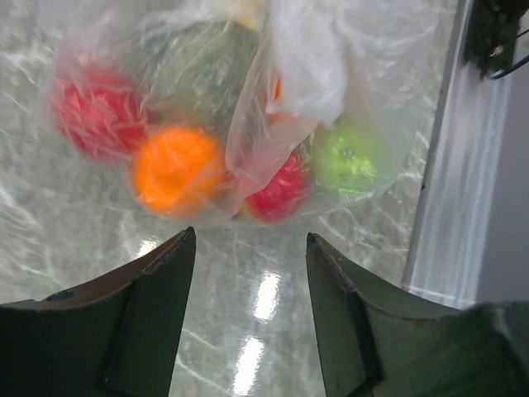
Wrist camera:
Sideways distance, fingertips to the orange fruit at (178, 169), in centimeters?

6.1 centimeters to the left, more or less.

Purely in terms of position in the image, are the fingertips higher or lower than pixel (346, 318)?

In the image, the fingertips appear higher than pixel (346, 318).

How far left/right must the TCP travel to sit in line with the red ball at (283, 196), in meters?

I'd say 0.022 meters to the right.

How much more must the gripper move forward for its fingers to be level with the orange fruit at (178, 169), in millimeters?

The orange fruit at (178, 169): 97 millimeters.

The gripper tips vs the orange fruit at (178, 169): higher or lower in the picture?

The gripper tips are lower in the picture.

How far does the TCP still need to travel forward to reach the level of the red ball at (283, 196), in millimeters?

The red ball at (283, 196): 100 millimeters.

